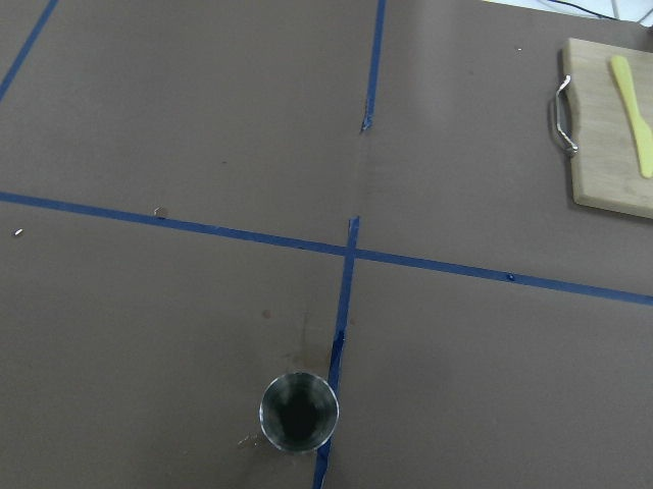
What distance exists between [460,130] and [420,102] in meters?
0.058

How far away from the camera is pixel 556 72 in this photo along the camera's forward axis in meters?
0.586

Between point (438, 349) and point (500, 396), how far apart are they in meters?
0.065

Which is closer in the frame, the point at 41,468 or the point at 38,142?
the point at 41,468

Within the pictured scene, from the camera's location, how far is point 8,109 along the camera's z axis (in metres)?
0.509

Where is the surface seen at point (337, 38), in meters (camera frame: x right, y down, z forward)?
(0.013, -0.259, 0.587)

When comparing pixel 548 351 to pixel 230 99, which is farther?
pixel 230 99

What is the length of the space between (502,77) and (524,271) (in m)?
0.256

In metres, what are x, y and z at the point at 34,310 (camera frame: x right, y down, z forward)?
(-0.260, 0.056, 0.420)

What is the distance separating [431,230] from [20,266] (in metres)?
0.392

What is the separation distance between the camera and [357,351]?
1.388ft

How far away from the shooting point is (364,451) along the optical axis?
388 mm

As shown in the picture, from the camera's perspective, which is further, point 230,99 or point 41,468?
point 230,99

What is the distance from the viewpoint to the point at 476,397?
1.353ft

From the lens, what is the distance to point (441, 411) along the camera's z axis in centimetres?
40.6

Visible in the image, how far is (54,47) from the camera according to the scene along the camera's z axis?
551 mm

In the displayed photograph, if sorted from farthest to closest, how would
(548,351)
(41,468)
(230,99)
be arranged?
(230,99), (548,351), (41,468)

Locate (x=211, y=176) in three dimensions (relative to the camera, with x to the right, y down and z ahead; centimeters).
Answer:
(-11.9, -7.3, 49.1)

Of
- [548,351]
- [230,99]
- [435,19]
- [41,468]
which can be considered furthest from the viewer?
[435,19]

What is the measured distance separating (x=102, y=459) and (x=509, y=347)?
1.173 feet

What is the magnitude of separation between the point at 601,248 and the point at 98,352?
1.616 feet

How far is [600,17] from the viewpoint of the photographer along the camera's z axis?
637 mm

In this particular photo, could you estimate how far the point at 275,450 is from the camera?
384 millimetres
